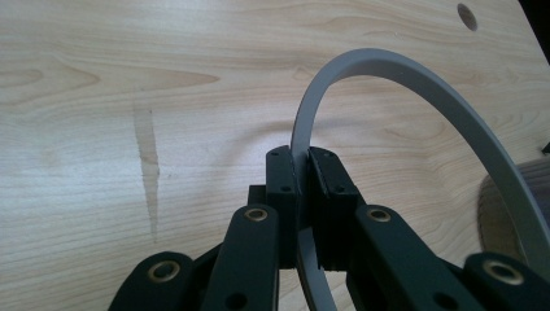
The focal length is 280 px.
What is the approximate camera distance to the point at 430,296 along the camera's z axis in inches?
1.87

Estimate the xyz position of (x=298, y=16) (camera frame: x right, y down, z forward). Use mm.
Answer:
(22, -125, 252)

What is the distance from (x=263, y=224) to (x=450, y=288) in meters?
0.039

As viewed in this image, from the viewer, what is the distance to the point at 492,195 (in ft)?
0.946

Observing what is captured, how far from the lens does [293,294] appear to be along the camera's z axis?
17.7cm

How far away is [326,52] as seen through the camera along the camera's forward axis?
25.4cm

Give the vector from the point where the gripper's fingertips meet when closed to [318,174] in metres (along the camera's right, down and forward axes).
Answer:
(0.004, -0.002, -0.026)

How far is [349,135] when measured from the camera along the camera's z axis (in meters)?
0.238

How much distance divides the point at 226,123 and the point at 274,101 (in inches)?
1.73

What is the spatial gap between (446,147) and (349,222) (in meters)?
0.278

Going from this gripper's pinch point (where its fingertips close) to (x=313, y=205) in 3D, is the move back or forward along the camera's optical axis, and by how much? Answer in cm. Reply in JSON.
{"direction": "back", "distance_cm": 2.1}

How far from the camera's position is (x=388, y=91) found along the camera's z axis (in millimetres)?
280

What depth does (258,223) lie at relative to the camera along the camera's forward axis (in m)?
0.068

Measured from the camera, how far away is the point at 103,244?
13.9 cm

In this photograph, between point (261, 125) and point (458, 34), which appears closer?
point (261, 125)

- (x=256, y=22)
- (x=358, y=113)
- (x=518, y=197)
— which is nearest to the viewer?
(x=518, y=197)

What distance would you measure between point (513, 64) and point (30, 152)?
24.26 inches

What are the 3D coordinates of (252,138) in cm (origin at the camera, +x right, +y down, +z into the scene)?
(-1.6, -1.2, 19.5)

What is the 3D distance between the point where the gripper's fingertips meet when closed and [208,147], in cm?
8.4

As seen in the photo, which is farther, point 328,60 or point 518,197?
point 328,60

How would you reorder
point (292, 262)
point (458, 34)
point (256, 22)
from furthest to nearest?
point (458, 34) > point (256, 22) > point (292, 262)

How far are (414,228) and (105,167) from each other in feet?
0.777

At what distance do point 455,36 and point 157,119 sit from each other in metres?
0.415

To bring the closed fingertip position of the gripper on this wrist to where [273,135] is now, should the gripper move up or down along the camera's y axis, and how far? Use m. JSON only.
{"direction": "up", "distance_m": 0.022}

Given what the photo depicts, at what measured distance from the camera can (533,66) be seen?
19.45 inches

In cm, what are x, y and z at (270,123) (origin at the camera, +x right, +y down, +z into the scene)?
(-0.3, -2.3, 20.5)

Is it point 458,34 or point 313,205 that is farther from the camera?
point 458,34
